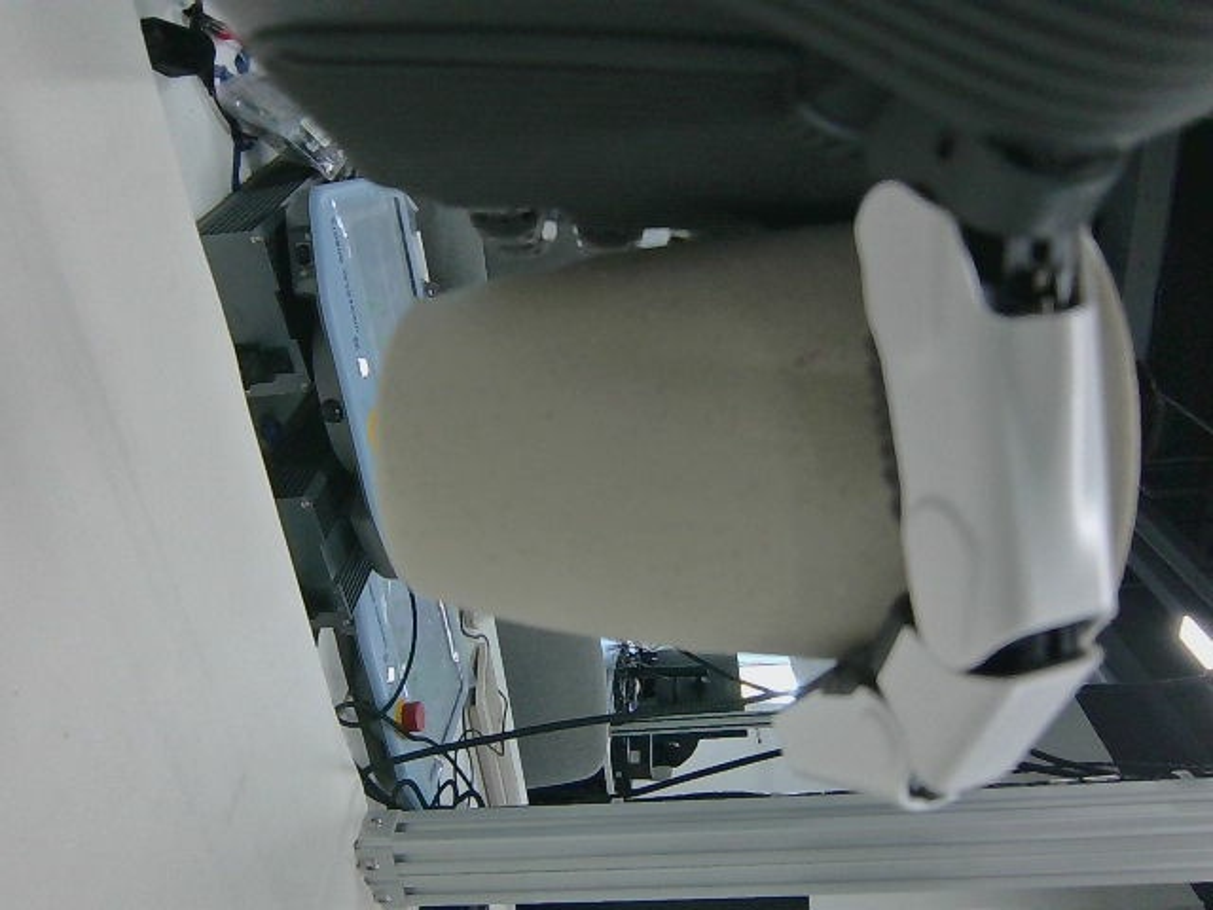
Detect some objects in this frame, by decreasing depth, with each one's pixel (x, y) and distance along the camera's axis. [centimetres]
- red emergency stop button: [410, 715], 82.7 cm
- clear plastic bag: [251, 99], 64.8 cm
- aluminum profile beam: [1149, 831], 55.0 cm

